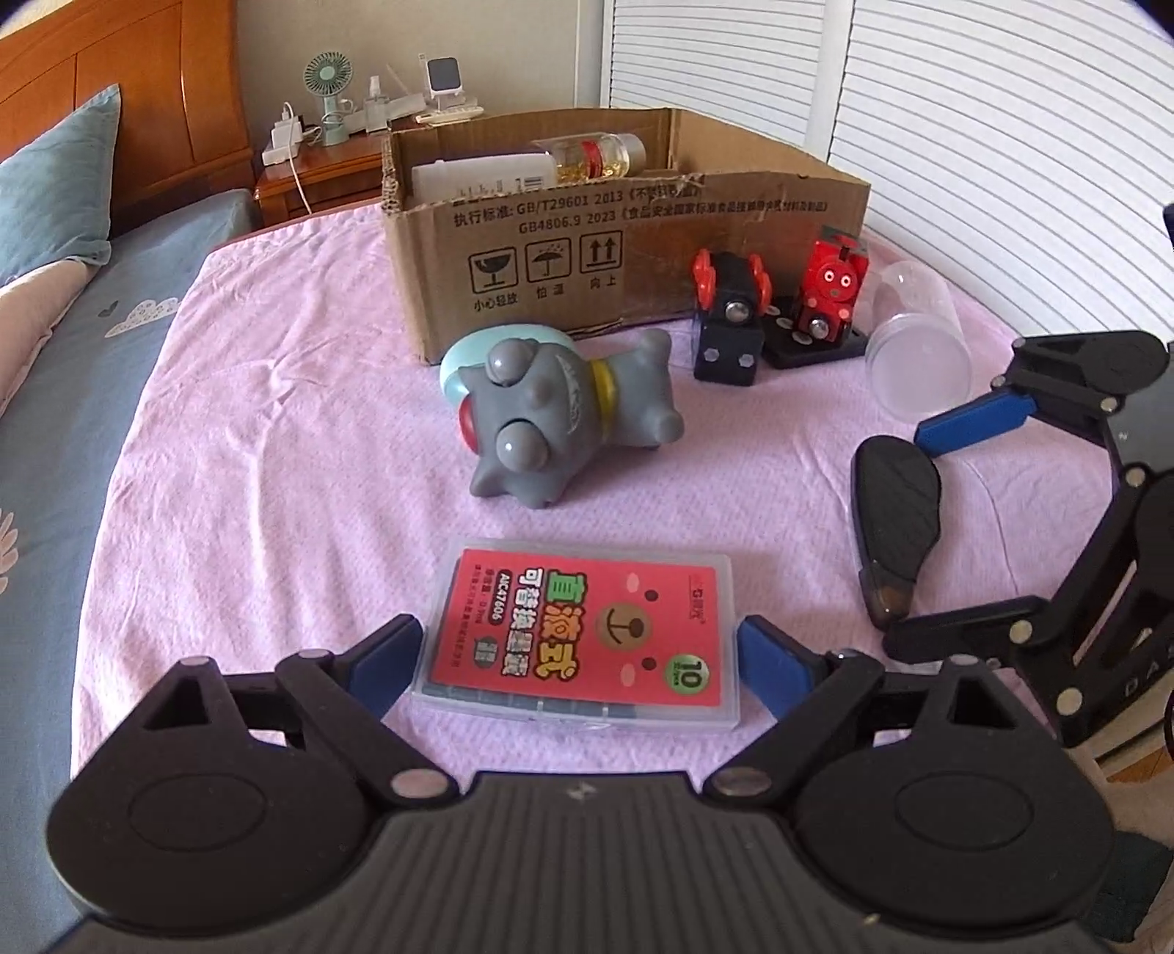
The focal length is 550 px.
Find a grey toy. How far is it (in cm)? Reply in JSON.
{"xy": [540, 409], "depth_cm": 16.5}
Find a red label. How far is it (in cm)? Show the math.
Position in the image: (532, 624)
Edge pixels: (442, 619), (720, 639)
Apparent size = sqrt((720 - 442)**2 + (639 - 619)**2) = 279 px
Physical size ~ 7.7 cm
Distance from the camera = focal length * physical size / apparent size = 550 * 7.7 / 279 = 15.2 cm
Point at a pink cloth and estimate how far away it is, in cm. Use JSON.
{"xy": [287, 501], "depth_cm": 18.9}
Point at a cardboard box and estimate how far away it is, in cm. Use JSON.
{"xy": [593, 256], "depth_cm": 22.4}
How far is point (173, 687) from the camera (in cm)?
7.2
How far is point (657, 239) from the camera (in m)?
0.227
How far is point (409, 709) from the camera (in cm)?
13.8
